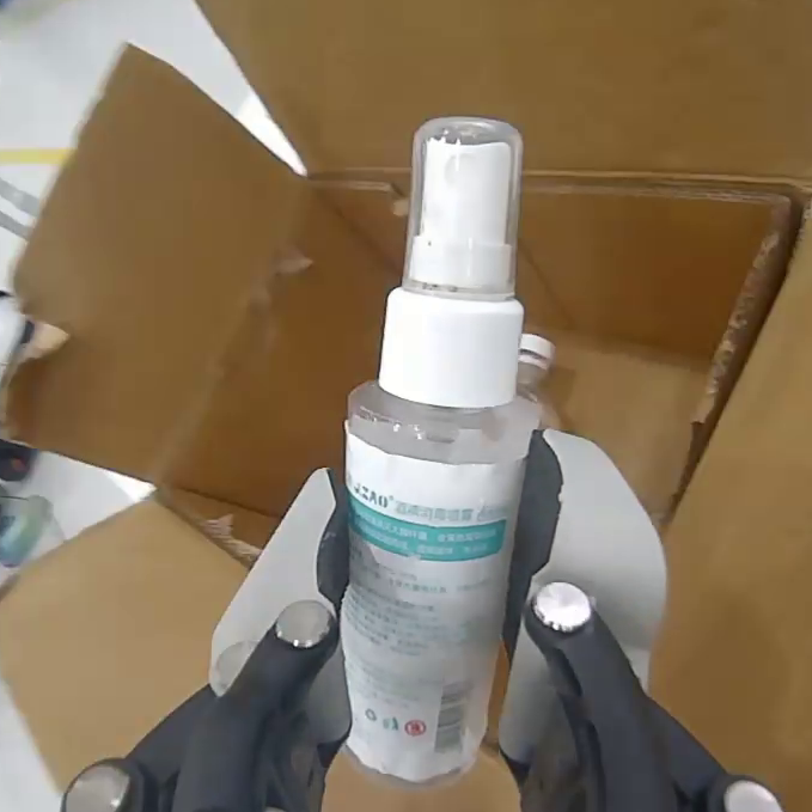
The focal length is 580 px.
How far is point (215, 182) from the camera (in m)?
0.341
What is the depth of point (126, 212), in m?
0.316
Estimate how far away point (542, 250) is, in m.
0.321
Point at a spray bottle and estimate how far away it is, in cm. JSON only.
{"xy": [441, 428], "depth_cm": 10.4}
